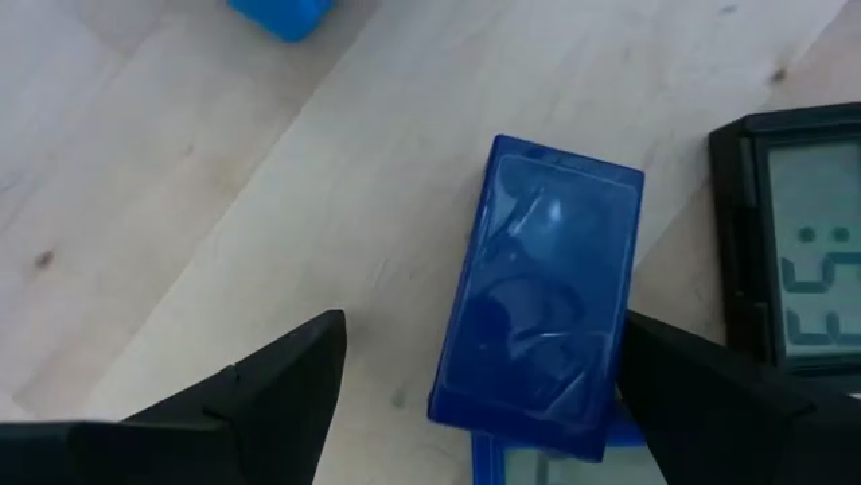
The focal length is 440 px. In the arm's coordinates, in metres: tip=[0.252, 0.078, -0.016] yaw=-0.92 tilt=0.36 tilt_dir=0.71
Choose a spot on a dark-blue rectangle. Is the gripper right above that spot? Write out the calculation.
Dark-blue rectangle: at (541, 297)
Where the gripper would land: (474, 323)
Gap right in the image ≈ 0.012 m
Gap up in the image ≈ 0.010 m
Image right, in the arm's axes = (cos(yaw), sin(yaw)) = (cos(-0.92), sin(-0.92)) = (0.606, -0.796)
Image up, in the arm's axes = (-sin(yaw), cos(yaw)) = (0.796, 0.606)
Move = gap right * image right + gap up * image up = 0.012 * (0.606, -0.796) + 0.010 * (0.796, 0.606) = (0.015, -0.003) m
Target = tip + move = (0.252, 0.078) + (0.015, -0.003) = (0.267, 0.075) m
Distance to move = sqrt(0.015^2 + (-0.003)^2) = 0.015 m
Lined up (within 0.02 m)? 0.015 < 0.02, so yes
